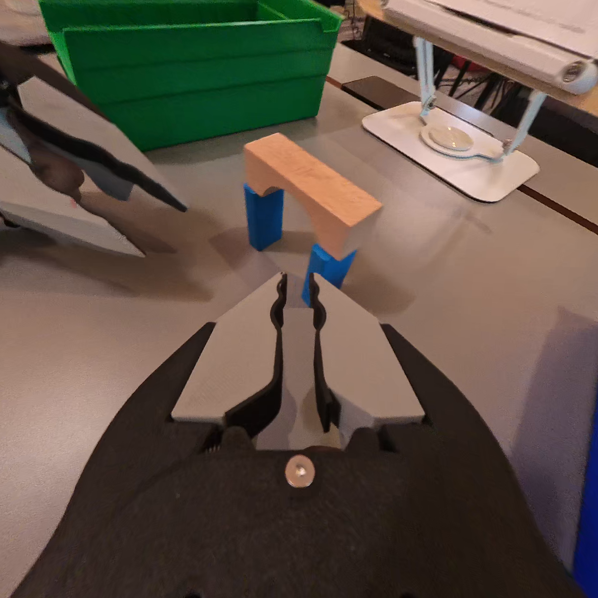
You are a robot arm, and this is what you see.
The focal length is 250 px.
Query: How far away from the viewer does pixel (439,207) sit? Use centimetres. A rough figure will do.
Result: ~29 centimetres
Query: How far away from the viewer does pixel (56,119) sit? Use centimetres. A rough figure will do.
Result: ~14 centimetres
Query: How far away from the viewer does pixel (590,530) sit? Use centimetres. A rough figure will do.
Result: ~14 centimetres
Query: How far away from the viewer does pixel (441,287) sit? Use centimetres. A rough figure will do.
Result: ~23 centimetres
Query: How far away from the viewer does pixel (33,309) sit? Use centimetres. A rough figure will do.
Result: ~18 centimetres
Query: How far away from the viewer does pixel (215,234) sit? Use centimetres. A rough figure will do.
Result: ~23 centimetres
